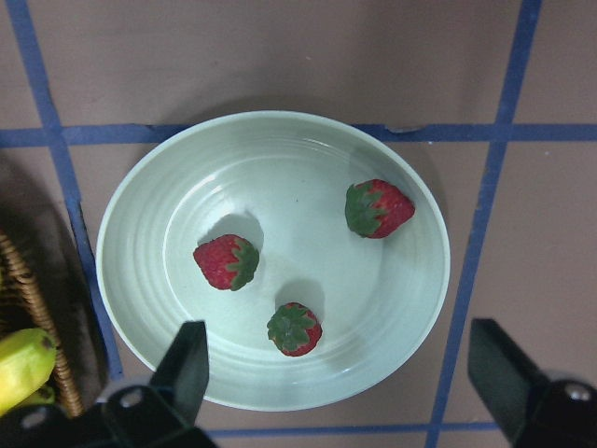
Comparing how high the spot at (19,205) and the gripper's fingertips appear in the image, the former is higher.
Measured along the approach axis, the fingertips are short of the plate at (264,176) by 8.6 centimetres.
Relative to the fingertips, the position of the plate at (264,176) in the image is higher.
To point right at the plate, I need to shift 3.6 centimetres to the left and 4.6 centimetres up.
